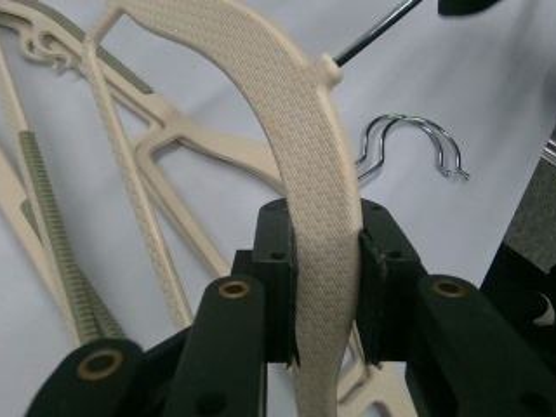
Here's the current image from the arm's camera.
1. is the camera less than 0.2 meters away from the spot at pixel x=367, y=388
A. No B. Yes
B
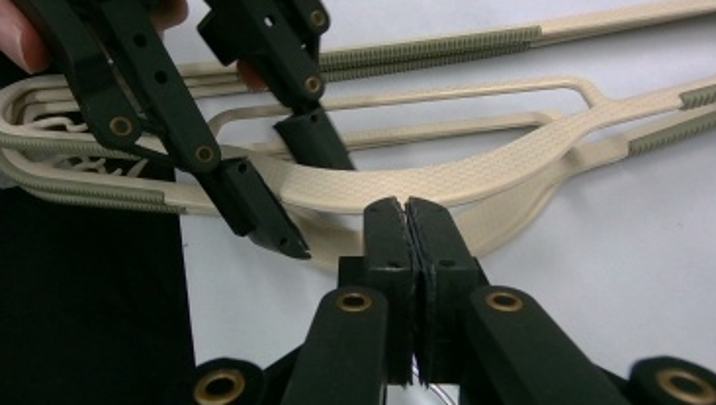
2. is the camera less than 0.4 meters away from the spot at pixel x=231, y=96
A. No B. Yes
B
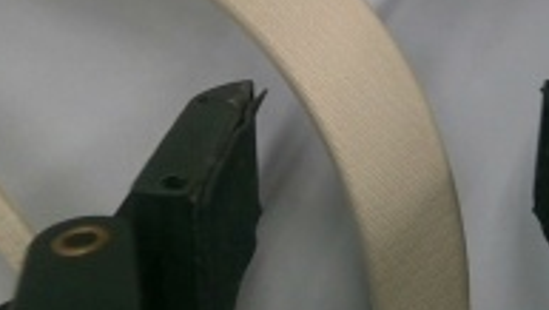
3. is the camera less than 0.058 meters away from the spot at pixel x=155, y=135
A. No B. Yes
A
